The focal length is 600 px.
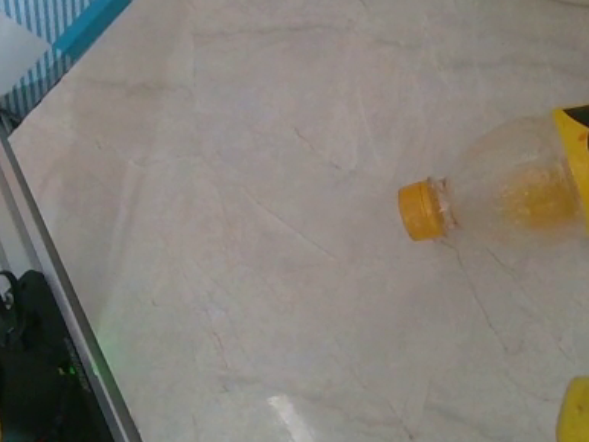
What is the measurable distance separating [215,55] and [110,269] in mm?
183

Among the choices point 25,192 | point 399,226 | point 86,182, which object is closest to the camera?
point 399,226

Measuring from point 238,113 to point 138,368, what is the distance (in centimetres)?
19.3

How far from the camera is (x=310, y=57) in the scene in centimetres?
41.7

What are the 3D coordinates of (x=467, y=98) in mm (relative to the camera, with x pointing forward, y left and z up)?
(358, -103, 73)

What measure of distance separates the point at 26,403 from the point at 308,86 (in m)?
0.278

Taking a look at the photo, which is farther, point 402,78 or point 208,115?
point 208,115

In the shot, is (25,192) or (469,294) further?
(25,192)

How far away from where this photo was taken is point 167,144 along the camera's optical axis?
458 millimetres

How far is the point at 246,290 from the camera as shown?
392 millimetres

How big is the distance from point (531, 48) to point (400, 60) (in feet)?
0.258

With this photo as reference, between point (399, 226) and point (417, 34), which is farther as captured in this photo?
point (417, 34)

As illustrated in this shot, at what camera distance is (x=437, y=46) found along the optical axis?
0.375 m

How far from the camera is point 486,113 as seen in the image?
35.1 cm

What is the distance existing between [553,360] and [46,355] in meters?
0.335

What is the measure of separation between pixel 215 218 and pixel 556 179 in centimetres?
22.6

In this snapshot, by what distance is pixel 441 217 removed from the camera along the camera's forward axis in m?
0.307

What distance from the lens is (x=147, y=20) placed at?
19.98 inches

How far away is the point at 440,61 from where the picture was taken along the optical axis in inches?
14.66

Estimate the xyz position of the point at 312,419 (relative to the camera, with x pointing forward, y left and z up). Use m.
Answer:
(0.350, -0.010, -0.113)

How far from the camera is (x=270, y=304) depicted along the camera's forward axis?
38.2 centimetres

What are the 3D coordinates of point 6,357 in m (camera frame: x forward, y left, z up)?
(0.378, 0.184, -0.087)

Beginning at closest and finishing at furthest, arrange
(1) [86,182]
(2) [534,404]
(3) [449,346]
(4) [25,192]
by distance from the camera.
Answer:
(2) [534,404]
(3) [449,346]
(1) [86,182]
(4) [25,192]
